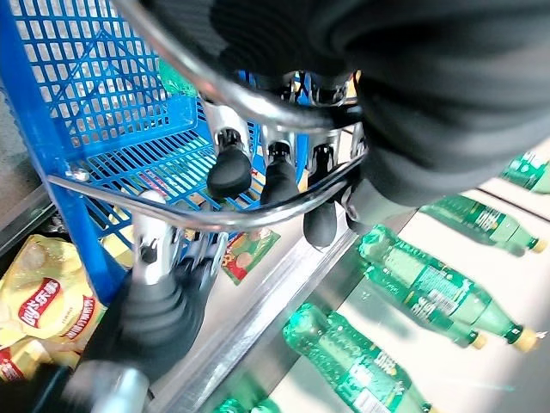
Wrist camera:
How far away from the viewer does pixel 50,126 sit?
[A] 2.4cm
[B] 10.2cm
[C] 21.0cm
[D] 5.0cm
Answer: C
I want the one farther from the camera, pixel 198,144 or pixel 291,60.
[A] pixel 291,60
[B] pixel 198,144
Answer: B
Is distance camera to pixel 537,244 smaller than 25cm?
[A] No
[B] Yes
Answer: A
